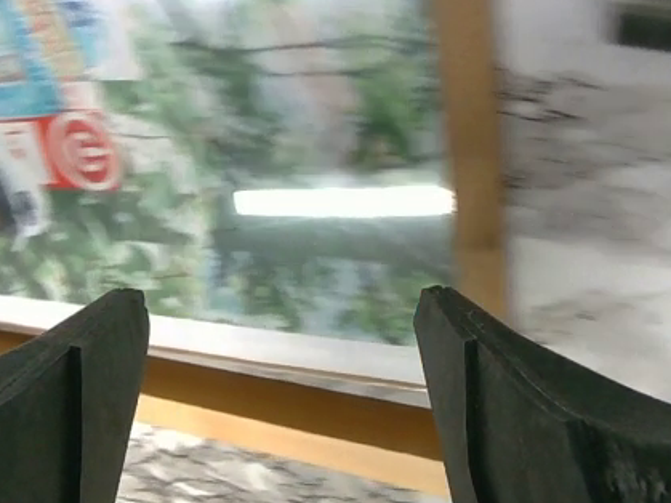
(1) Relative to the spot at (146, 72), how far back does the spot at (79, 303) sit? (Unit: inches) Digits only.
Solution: 2.6
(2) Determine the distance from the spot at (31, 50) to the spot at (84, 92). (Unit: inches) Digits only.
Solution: 0.9
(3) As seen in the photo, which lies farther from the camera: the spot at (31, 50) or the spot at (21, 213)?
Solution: spot at (21, 213)
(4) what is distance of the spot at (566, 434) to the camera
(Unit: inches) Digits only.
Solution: 2.7
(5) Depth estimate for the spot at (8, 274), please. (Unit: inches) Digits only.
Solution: 9.9
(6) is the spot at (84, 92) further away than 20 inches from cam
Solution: no
